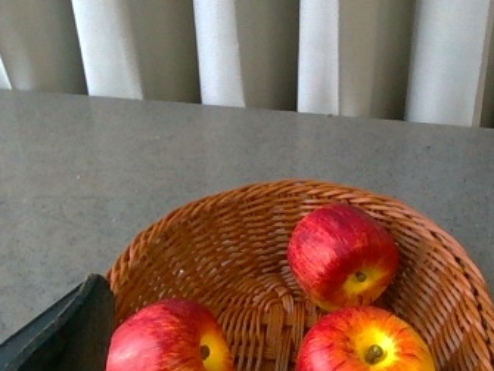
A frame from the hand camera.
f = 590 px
Q: I need to line up with the wicker basket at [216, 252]. How far sideways, in cm?
A: Approximately 6.4 cm to the left.
Q: From this vantage point, how far off is the wicker basket, in cm?
A: 43.1 cm or so.
